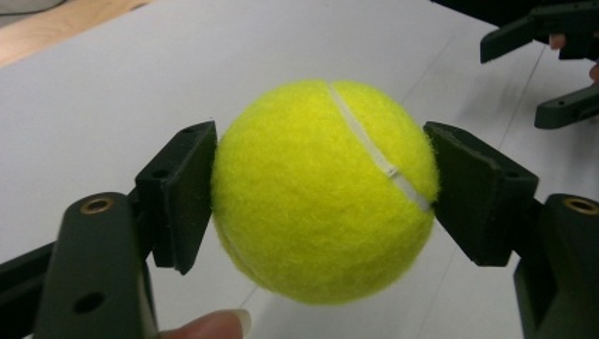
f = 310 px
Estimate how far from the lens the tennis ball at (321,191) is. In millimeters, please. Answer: It's 58 millimeters away.
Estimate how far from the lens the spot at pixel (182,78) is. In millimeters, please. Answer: It's 282 millimeters away.
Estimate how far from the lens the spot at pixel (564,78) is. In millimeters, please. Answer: It's 344 millimeters away.
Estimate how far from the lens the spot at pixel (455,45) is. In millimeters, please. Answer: It's 364 millimeters away.
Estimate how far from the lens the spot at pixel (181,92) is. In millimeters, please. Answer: It's 271 millimeters away.
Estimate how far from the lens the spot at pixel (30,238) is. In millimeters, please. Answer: It's 186 millimeters away.
